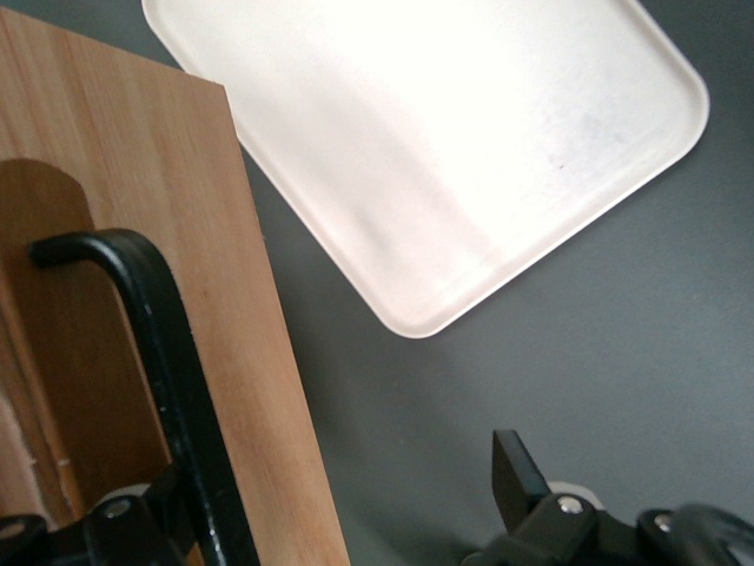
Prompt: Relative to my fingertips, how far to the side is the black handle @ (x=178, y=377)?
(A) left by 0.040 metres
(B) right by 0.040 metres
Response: (A)

